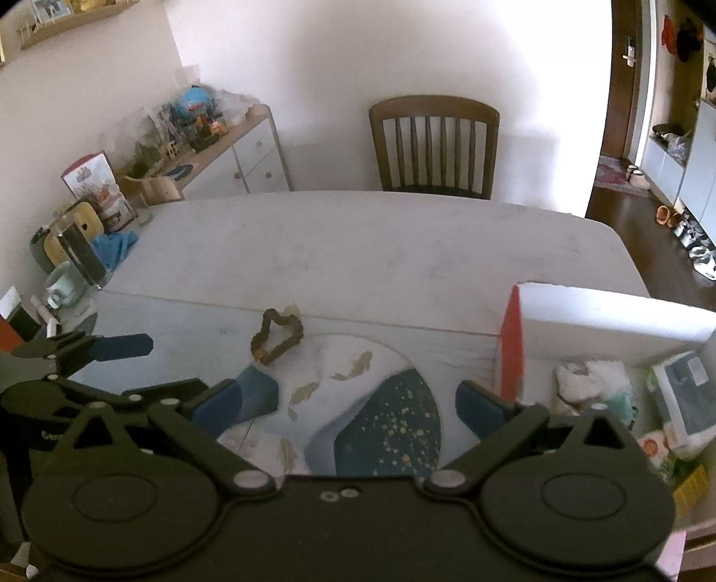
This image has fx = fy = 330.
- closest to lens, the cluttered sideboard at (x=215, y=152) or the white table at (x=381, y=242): white table
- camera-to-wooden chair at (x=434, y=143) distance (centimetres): 108.7
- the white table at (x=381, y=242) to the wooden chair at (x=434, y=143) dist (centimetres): 81.2
